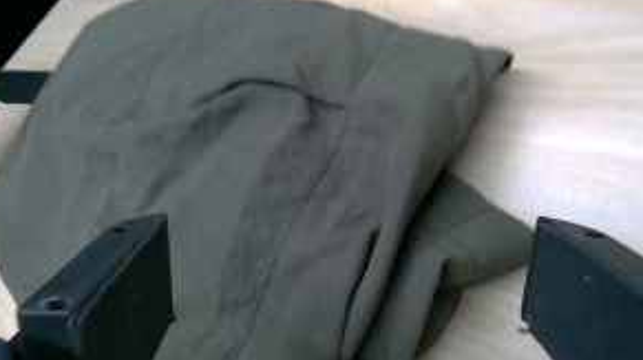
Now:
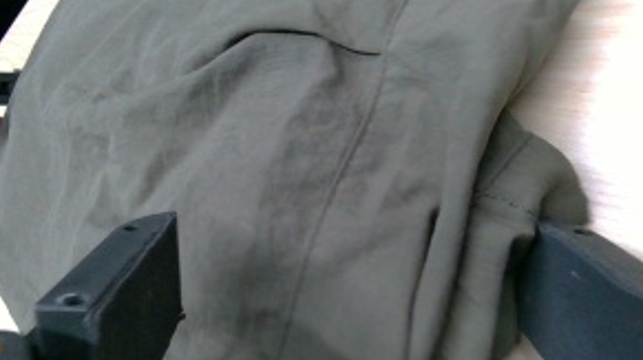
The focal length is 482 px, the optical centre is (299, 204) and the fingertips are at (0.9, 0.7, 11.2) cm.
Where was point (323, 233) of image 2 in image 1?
[289, 242]
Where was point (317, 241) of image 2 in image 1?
[283, 249]
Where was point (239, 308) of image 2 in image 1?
[219, 297]
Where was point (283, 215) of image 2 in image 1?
[259, 227]
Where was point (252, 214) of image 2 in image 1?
[235, 225]
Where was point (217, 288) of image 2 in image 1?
[203, 281]
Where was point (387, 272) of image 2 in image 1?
[334, 275]
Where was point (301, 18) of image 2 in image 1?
[285, 74]
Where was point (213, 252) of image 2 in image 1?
[201, 253]
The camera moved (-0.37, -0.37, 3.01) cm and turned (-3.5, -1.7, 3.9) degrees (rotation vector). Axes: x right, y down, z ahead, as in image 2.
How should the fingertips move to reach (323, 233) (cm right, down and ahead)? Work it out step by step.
In image 1: (289, 242)
Lens distortion: small
Corrected for the turn = (289, 242) rotated by (3.5, 1.7, -3.9) degrees = (305, 213)
Parallax in y = 213 - 233 = -20 px
Pixels from centre = 213 - 204 = 9 px
Depth = (focal length * move down - pixels from centre * move ahead) / parallax = (482 * (-0.37) - 9 * 3.01) / (-20) = (-178.34 - 27.09) / (-20) = -205.43 / (-20) = 10.3 cm
Right of the camera = (x - centre x) * depth / focal length = (323 - 299) * 10.3 / 482 = 0.5 cm
Down from the camera = (y - centre y) * depth / focal length = (233 - 204) * 10.3 / 482 = 0.6 cm
From the fingertips = (right, down, depth) - fingertips = (0.5, 0.6, 10.3) - (0.9, 0.7, 11.2) = (-0.4, -0.1, -0.9) cm
Between the fingers? yes
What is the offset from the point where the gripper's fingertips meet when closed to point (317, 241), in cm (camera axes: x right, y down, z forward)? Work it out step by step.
In image 1: (283, 249)
Lens distortion: small
Corrected for the turn = (283, 249) rotated by (3.5, 1.7, -3.9) degrees = (299, 220)
Parallax in y = 220 - 241 = -21 px
Pixels from centre = 220 - 204 = 16 px
Depth = (focal length * move down - pixels from centre * move ahead) / parallax = (482 * (-0.37) - 16 * 3.01) / (-21) = (-178.34 - 48.16) / (-21) = -226.5 / (-21) = 10.8 cm
Right of the camera = (x - centre x) * depth / focal length = (317 - 299) * 10.8 / 482 = 0.4 cm
Down from the camera = (y - centre y) * depth / focal length = (241 - 204) * 10.8 / 482 = 0.8 cm
From the fingertips = (right, down, depth) - fingertips = (0.4, 0.8, 10.8) - (0.9, 0.7, 11.2) = (-0.5, 0.1, -0.4) cm
Between the fingers? yes
